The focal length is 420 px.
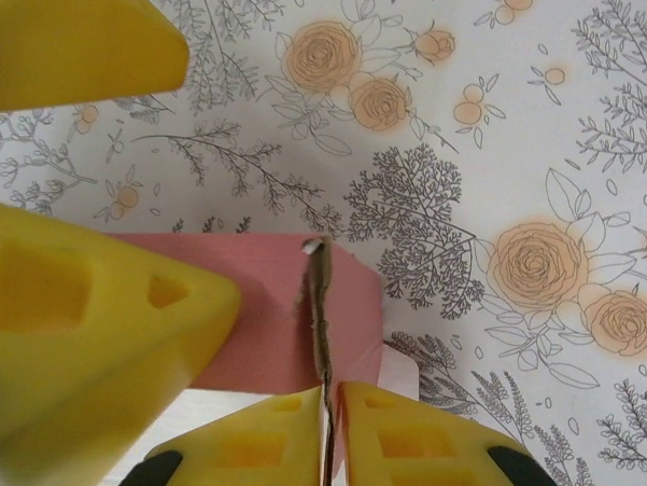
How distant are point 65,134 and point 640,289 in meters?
0.31

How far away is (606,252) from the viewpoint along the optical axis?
7.11 inches

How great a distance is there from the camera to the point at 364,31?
0.21 m

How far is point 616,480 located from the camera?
0.560 ft

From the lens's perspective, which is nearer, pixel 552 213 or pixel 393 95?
pixel 552 213

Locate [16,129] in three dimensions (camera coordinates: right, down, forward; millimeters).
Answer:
(-186, -68, 253)

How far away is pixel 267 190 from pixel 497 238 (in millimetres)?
114

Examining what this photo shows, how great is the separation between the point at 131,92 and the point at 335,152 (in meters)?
0.11

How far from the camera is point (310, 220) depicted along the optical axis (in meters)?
0.21

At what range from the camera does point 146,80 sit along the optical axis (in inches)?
4.73

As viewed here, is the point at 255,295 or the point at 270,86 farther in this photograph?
the point at 270,86

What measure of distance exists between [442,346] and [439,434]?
127 millimetres

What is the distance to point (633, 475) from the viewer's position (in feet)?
0.56

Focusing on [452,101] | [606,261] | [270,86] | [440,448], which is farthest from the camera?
[270,86]

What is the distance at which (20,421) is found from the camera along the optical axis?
37 millimetres

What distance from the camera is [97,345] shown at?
0.04 metres

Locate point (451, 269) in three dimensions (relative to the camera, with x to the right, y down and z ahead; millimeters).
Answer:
(59, 12, 193)

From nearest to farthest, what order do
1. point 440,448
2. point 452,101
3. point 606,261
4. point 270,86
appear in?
point 440,448, point 606,261, point 452,101, point 270,86

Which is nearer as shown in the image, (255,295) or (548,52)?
(255,295)

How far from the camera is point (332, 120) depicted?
21.3 centimetres

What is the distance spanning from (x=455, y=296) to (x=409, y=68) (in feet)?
0.37

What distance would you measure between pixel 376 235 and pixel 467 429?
0.452ft

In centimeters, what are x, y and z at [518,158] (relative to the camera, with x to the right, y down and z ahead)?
(9.0, -3.9, 19.2)
